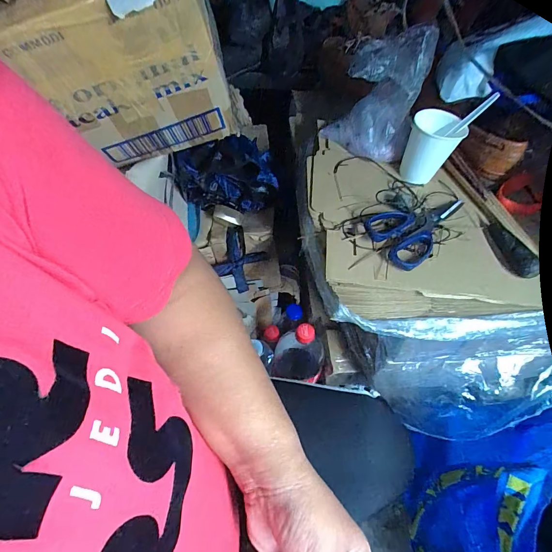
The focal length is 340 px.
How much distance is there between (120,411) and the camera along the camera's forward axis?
15.5 cm

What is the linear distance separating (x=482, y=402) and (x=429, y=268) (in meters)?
0.208

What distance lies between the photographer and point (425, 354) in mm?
490

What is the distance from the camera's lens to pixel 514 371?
1.516 ft

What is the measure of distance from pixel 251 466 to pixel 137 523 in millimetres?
121

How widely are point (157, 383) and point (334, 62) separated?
744 millimetres

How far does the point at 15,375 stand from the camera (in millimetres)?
123

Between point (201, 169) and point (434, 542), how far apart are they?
2.351ft

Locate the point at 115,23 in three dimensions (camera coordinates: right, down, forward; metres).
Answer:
(-0.147, -0.230, 0.313)

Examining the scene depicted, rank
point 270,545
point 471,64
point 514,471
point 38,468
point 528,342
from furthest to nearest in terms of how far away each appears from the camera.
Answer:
point 471,64 > point 528,342 > point 514,471 > point 270,545 > point 38,468

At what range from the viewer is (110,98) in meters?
0.383

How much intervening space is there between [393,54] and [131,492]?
0.545 metres

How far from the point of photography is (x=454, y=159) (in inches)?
21.06

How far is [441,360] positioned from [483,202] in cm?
23.6

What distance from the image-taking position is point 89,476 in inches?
5.34

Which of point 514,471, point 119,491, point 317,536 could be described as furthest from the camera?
point 514,471

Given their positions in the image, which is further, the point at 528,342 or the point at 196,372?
the point at 528,342

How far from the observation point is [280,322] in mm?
753

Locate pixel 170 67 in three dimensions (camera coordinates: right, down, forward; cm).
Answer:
(-11.4, -22.6, 37.1)

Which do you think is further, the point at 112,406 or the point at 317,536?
the point at 317,536

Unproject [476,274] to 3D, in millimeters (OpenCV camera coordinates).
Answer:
(254, -2, 434)

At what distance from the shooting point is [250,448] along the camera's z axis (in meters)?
0.255

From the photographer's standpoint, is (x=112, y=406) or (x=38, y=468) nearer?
(x=38, y=468)
